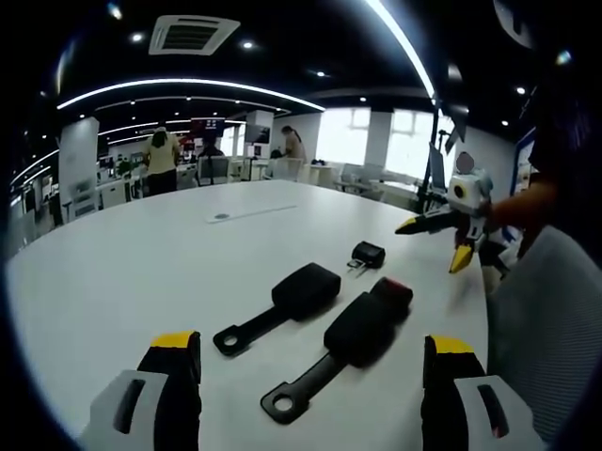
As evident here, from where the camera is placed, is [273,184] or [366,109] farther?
[366,109]

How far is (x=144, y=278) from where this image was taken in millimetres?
231

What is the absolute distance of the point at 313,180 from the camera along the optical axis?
2.797 metres

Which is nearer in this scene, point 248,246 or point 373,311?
point 373,311

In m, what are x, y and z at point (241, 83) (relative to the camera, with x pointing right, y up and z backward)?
(-1.467, 3.355, -3.139)

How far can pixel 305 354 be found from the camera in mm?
173

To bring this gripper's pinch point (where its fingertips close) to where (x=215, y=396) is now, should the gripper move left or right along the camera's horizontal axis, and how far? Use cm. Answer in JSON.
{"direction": "left", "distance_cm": 8.3}

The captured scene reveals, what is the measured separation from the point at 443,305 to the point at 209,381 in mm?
317

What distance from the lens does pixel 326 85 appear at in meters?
3.330

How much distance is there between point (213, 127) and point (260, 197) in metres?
2.157

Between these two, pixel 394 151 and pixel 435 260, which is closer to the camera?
pixel 435 260

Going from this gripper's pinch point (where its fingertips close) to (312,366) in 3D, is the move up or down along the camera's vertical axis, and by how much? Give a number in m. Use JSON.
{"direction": "down", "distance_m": 0.060}

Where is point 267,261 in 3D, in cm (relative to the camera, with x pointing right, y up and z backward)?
(-6.9, -3.8, -32.5)

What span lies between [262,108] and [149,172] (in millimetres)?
4271

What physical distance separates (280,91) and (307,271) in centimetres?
488.1

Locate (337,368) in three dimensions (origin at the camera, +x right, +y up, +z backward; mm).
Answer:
(26, -121, -156)

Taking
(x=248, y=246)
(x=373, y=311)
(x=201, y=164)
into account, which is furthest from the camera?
(x=201, y=164)

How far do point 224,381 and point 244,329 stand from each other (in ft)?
0.206

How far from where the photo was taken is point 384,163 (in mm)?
3575

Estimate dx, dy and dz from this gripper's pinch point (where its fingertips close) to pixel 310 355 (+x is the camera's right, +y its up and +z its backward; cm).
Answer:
(-0.2, -5.6, -5.7)

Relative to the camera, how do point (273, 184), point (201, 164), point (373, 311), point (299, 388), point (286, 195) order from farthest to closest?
1. point (201, 164)
2. point (273, 184)
3. point (286, 195)
4. point (373, 311)
5. point (299, 388)

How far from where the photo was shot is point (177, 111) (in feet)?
12.551

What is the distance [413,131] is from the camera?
3.040 meters

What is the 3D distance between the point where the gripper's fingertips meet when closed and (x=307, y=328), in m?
0.099

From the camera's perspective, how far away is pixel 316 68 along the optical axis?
9.005ft

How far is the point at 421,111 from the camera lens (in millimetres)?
2886

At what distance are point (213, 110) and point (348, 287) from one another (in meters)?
6.203
